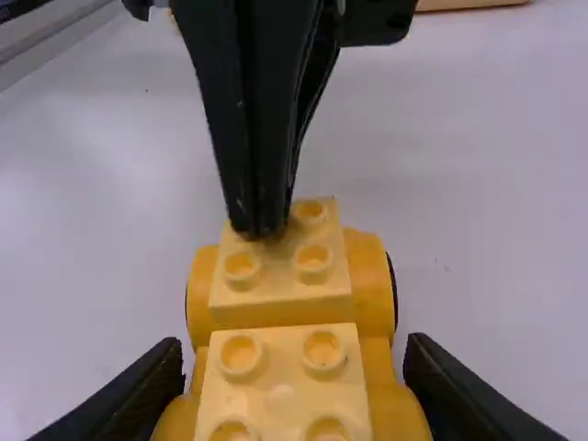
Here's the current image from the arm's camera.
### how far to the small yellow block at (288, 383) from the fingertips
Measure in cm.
2.5

